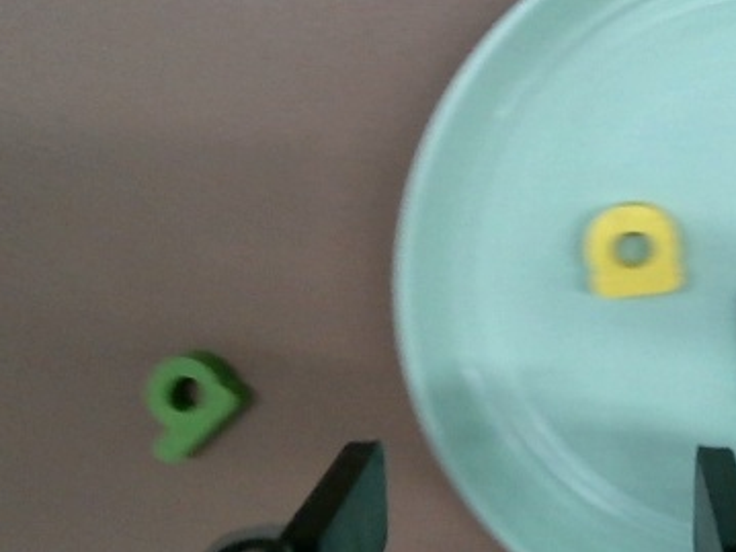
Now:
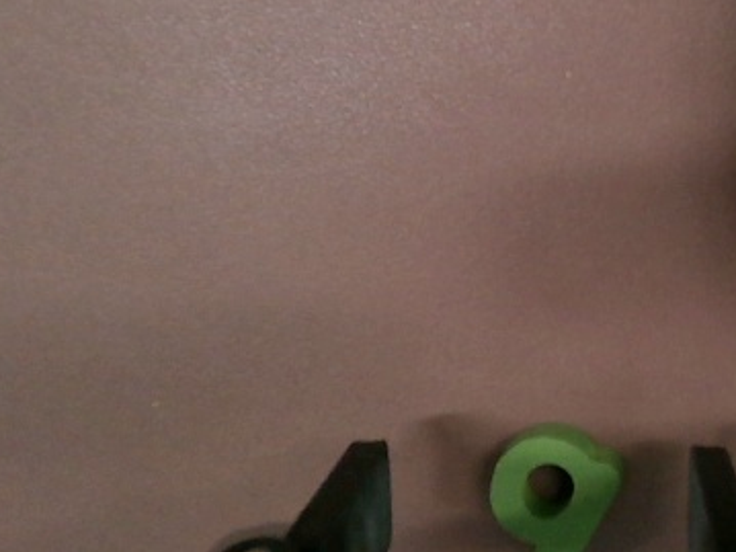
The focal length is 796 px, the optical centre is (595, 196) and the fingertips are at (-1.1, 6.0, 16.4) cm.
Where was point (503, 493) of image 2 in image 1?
[152, 387]
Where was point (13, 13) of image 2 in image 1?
out of view
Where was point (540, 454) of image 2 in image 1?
[186, 369]
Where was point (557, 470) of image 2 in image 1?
[195, 382]
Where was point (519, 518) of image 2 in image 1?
[159, 406]
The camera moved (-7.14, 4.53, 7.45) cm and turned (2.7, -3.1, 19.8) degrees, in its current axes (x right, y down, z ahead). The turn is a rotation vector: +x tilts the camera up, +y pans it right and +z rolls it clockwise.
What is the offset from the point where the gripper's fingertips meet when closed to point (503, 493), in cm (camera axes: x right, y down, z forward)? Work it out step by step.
In image 1: (152, 387)
Lens distortion: small
With the camera's turn undone = (152, 387) rotated by (-2.7, 3.1, -19.8) degrees = (295, 552)
Shift in x = 295 − 503 = -208 px
Pixels from centre = 295 − 595 = -300 px
Depth = (focal length × move right − pixels from centre × move ahead) / shift = (796 × (-7.14) − (-300) × 7.45) / (-208) = (-5683.44 − (-2235)) / (-208) = -3448.44 / (-208) = 16.6 cm
Right of the camera = (x − centre x) × depth / focal length = (503 − 595) × 16.6 / 796 = -1.9 cm
Down from the camera = (y − centre y) × depth / focal length = (493 − 196) × 16.6 / 796 = 6.2 cm
Offset = (right, down, depth) − fingertips = (-1.9, 6.2, 16.6) − (-1.1, 6.0, 16.4) = (-0.8, 0.2, 0.2) cm
Is that point where the fingertips would close? yes
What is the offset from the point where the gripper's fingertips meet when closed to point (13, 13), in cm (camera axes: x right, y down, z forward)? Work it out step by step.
In image 1: out of view, so can't triangulate
Depth ≈ 16.6 cm
Right of the camera ≈ -12.3 cm
Down from the camera ≈ -3.9 cm
Offset = (right, down, depth) − fingertips = (-12.3, -3.9, 16.6) − (-1.1, 6.0, 16.4) = (-11.2, -9.9, 0.2) cm
Is that point where the fingertips would close? no
